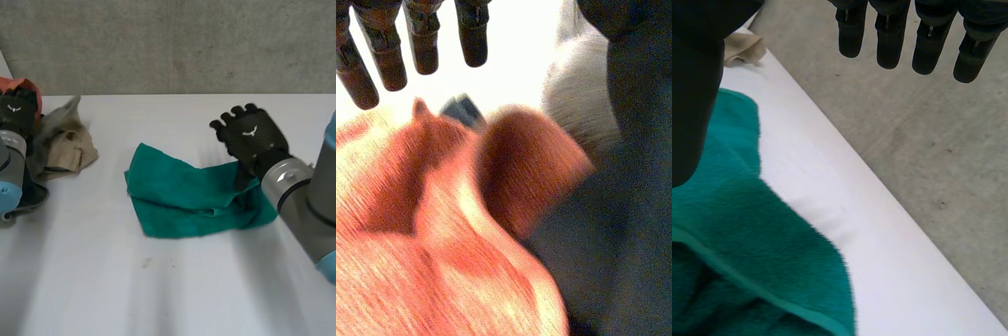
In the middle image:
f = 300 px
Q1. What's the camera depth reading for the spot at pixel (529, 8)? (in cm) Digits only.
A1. 50.1

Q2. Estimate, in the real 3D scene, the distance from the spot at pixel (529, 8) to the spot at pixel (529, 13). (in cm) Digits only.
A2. 0.7

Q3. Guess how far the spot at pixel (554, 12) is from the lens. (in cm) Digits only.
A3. 50.9

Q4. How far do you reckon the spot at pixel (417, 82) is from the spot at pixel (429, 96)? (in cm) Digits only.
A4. 3.0

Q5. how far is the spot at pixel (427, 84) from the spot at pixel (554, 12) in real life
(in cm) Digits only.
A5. 24.8

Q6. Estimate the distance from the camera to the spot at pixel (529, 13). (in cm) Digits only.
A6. 50.4

